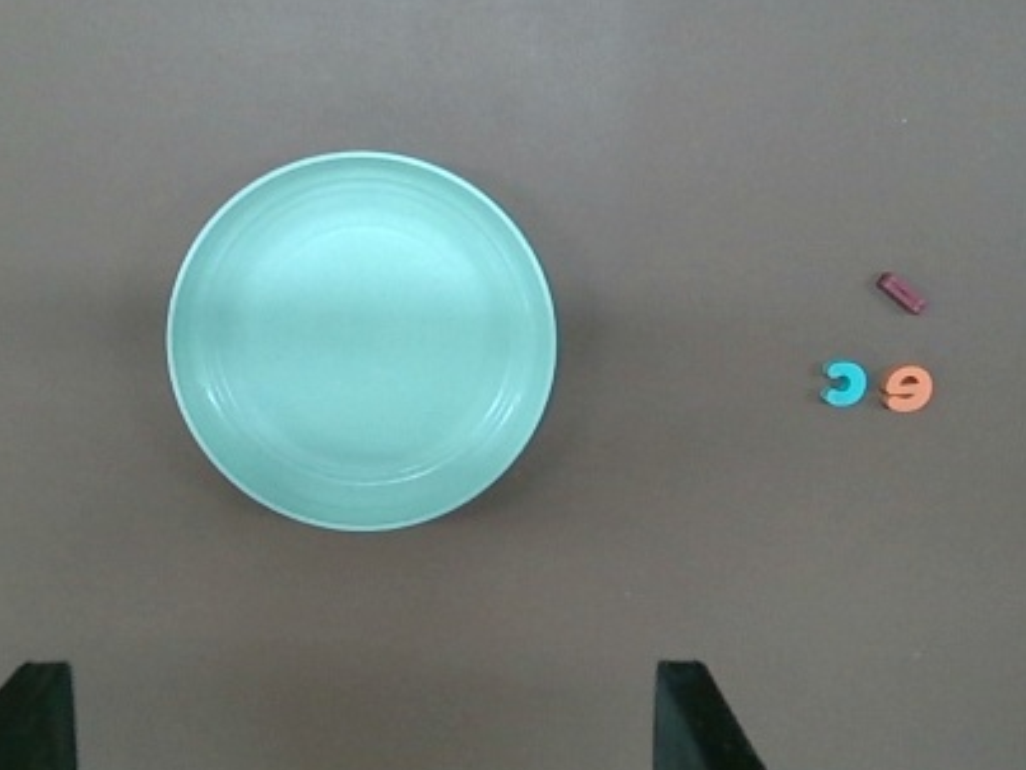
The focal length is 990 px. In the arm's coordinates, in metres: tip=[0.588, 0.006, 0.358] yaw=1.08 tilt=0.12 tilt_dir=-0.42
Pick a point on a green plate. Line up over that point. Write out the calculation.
Green plate: pixel (361, 324)
Spot straight below the gripper: (403, 288)
Error right in the image ≈ -0.022 m
Error up in the image ≈ -0.018 m
Image right, in the arm's axes = (cos(yaw), sin(yaw)) = (cos(1.08), sin(1.08)) = (0.471, 0.882)
Image up, in the arm's axes = (-sin(yaw), cos(yaw)) = (-0.882, 0.471)
Move = error right × image right + error up × image up = -0.022 × (0.471, 0.882) + (-0.018) × (-0.882, 0.471) = (0.006, -0.028) m
New position = tip + move = (0.588, 0.006) + (0.006, -0.028) = (0.594, -0.022) m
Distance to move = √(0.006² + (-0.028)²) = 0.029 m
Lined up to begin with (within 0.02 m)? 0.029 ≥ 0.02, so no
